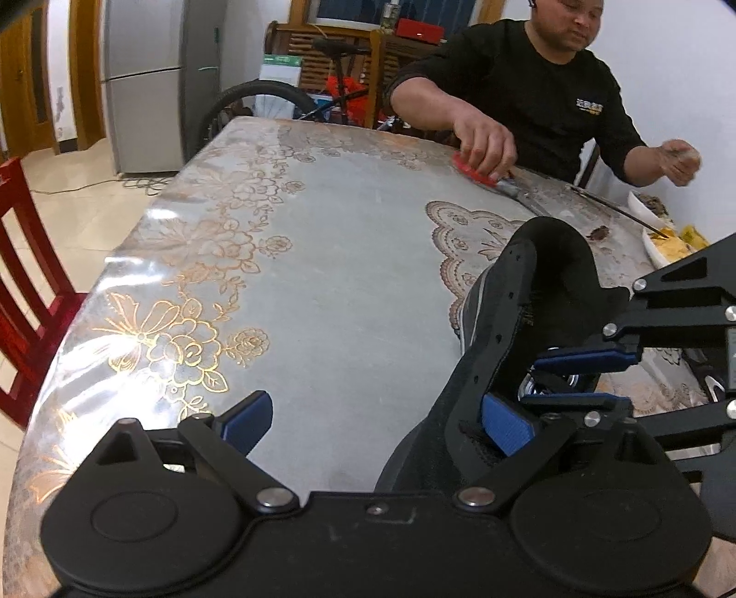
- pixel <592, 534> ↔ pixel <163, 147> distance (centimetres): 211
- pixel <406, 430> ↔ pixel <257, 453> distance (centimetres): 10
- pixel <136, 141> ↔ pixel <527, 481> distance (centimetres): 218
